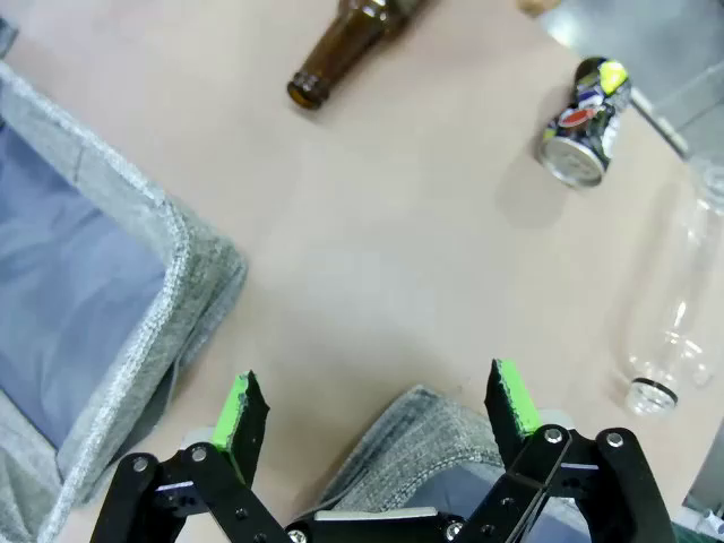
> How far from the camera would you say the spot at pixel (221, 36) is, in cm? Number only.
27.9
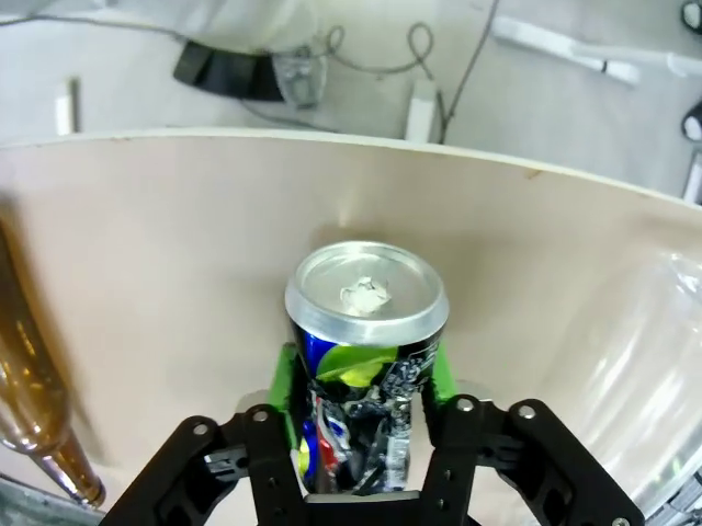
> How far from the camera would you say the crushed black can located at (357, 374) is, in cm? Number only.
11.3
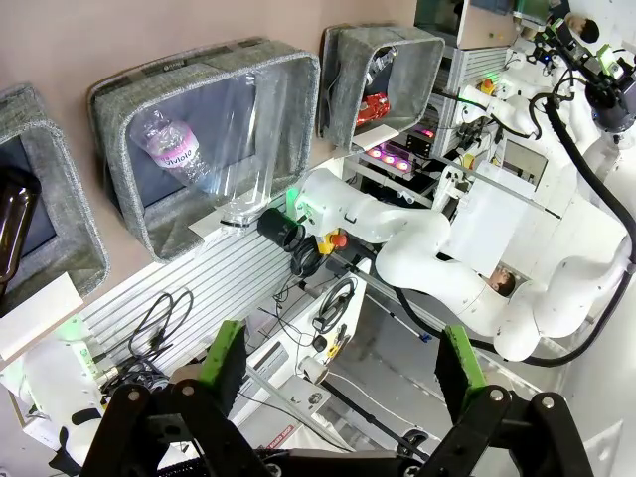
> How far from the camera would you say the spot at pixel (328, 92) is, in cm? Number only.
65.8
